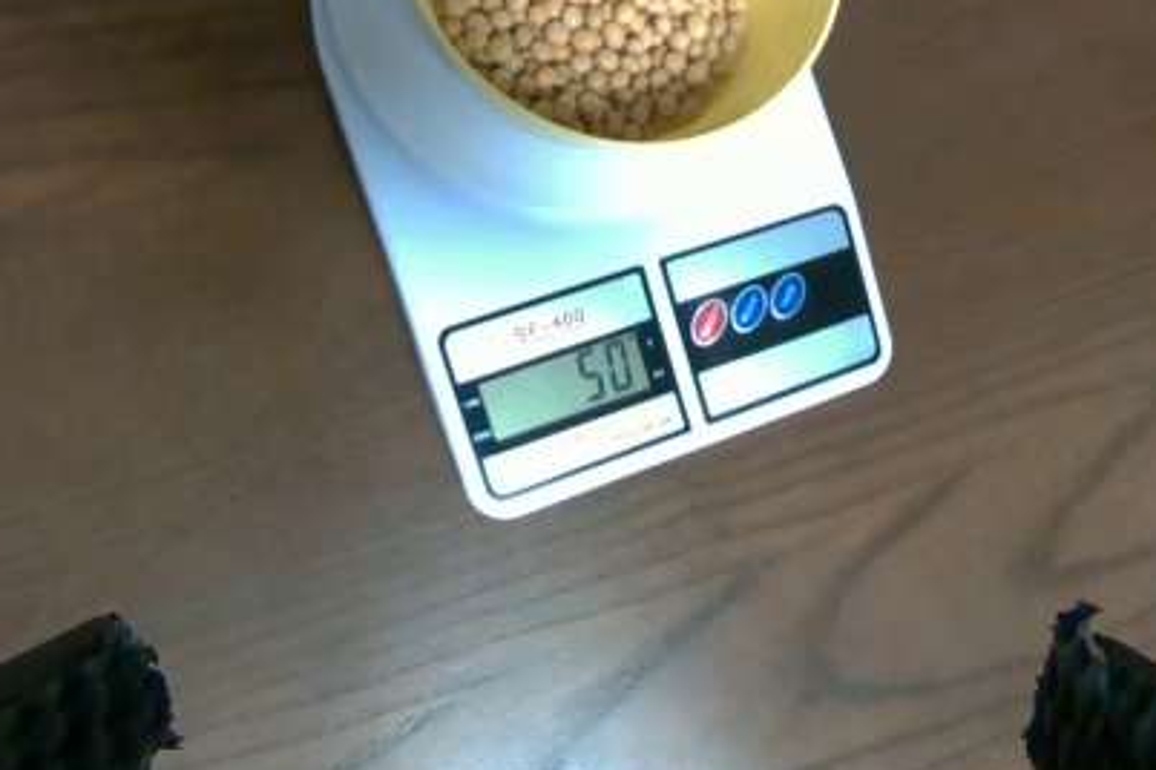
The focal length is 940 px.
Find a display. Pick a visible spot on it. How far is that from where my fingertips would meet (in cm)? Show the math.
Where the fingertips would meet: pixel (597, 687), depth ≈ 9.5 cm
Display: pixel (593, 374), depth ≈ 29.3 cm
Forward = object depth - fingertip depth = 29.3 - 9.5 = 19.8 cm
Right of the fingertips ≈ -0.3 cm
Down from the fingertips ≈ -2.8 cm
Total distance = √(forward² + right² + down²) = √(19.8² + (-0.3)² + (-2.8)²) = 20.0 cm
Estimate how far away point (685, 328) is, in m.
0.299
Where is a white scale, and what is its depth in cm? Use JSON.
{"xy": [645, 317], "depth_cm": 29.5}
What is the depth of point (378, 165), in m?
0.276
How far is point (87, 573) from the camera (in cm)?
27.2
